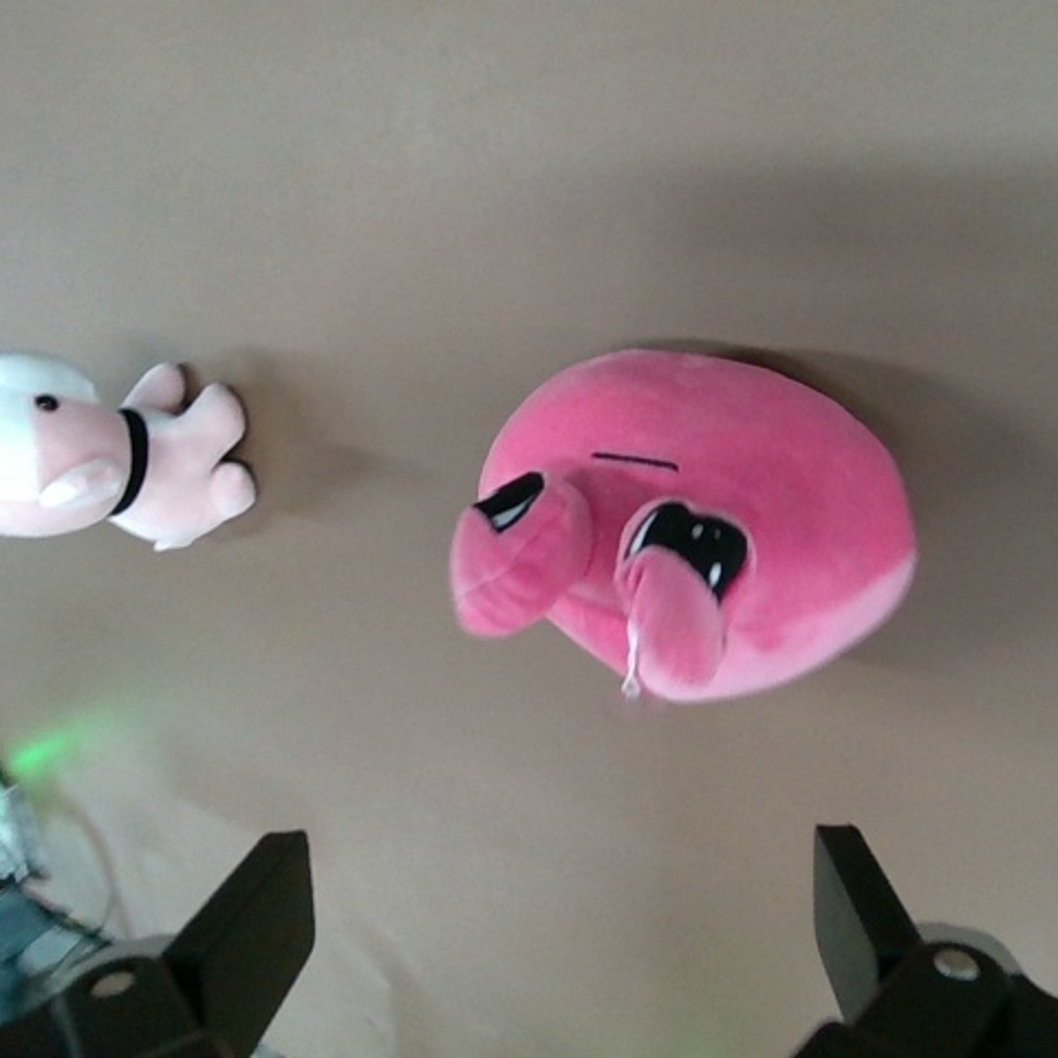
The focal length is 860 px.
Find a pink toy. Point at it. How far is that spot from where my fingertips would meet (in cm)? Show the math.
Where the fingertips would meet: pixel (564, 843), depth ~ 16.4 cm
Pink toy: pixel (686, 508), depth ~ 27.9 cm
Ahead = object depth - fingertip depth = 27.9 - 16.4 = 11.5 cm
Right of the fingertips ~ 3.2 cm
Down from the fingertips ~ -6.8 cm
Total distance = sqrt(ahead**2 + right**2 + down**2) = sqrt(11.5**2 + 3.2**2 + (-6.8)**2) = 13.7 cm
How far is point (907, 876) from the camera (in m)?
0.482
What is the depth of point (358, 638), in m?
0.634
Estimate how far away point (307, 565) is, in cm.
63.0
